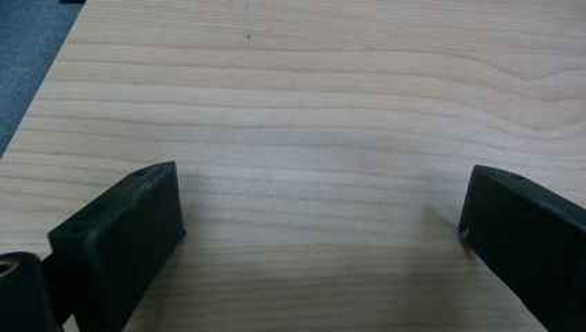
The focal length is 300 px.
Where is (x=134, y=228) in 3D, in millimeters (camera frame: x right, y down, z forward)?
(-36, 14, 67)

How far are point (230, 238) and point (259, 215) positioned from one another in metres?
0.012

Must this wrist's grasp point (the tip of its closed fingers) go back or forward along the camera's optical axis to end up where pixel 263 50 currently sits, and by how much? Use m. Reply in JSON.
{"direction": "forward", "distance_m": 0.021}

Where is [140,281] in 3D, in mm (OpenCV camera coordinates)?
(-36, 27, 70)

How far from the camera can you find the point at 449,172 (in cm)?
10.9

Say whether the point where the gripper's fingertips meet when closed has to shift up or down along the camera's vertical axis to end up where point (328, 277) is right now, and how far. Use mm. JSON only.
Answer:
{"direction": "down", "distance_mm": 27}

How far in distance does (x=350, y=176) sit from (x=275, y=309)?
5.1 centimetres

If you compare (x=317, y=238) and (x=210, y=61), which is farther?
(x=210, y=61)

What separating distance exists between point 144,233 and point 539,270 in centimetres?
8.9

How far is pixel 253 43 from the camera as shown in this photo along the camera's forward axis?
0.448 ft

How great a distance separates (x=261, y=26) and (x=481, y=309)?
0.140 metres

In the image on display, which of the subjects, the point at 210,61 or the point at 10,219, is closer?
the point at 10,219

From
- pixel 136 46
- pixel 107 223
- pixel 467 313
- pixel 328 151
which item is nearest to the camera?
pixel 107 223

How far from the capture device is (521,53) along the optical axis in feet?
0.439

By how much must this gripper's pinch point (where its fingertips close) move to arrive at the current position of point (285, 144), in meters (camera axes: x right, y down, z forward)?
(-0.013, -0.016, 0.001)

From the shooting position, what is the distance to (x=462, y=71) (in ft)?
0.425

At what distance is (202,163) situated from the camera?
111 mm

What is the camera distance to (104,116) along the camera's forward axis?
120 mm

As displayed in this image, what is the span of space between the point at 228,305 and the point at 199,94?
82 millimetres

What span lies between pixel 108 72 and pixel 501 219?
0.153m

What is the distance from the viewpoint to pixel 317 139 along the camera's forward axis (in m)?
0.115

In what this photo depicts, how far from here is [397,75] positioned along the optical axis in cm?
12.9

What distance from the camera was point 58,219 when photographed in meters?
0.102

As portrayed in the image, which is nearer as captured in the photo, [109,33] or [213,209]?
[213,209]

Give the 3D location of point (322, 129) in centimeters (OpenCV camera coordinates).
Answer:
(1.2, -1.4, 11.7)

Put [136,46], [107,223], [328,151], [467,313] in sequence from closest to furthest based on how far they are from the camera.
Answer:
[107,223] < [467,313] < [328,151] < [136,46]

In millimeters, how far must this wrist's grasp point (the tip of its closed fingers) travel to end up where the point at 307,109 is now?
31
